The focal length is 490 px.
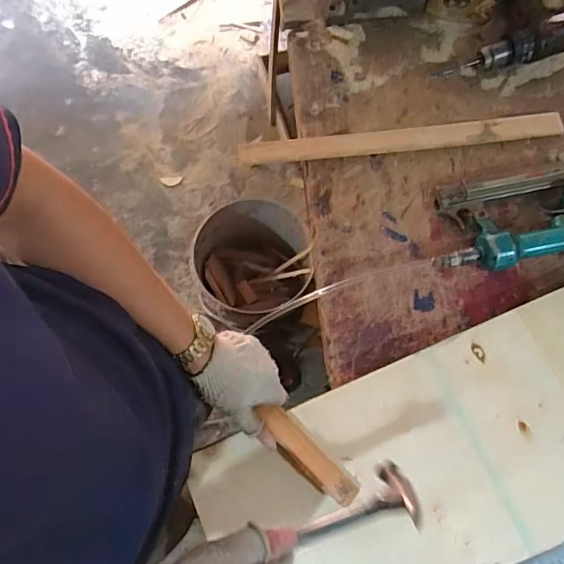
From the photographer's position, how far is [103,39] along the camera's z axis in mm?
1550

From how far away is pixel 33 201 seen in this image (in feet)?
1.296

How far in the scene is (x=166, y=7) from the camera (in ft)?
5.193

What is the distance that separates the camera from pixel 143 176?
148.9 cm

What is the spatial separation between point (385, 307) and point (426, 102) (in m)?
0.320

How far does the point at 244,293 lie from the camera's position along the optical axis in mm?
1267

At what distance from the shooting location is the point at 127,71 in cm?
153.7

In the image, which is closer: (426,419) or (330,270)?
(426,419)

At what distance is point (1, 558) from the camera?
262 millimetres

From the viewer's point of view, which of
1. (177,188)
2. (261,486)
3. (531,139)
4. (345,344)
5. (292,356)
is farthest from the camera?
(177,188)

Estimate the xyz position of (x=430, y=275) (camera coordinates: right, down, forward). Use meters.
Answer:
(0.199, -0.009, 0.661)

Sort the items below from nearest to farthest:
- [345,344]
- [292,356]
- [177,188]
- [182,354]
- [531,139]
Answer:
[182,354] → [345,344] → [531,139] → [292,356] → [177,188]

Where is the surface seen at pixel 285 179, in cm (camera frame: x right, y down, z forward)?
(0.9, -30.4, 145.8)

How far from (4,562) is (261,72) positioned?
1.473 metres

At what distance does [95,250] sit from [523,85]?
66.1cm

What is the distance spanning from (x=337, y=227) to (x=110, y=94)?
1.155 m

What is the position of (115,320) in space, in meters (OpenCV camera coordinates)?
(-0.141, 0.033, 0.413)

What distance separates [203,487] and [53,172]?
378mm

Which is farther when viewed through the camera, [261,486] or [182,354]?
[261,486]

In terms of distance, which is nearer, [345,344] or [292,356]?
[345,344]

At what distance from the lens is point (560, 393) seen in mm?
603

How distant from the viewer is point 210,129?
4.946ft

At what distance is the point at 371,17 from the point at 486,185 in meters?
0.321
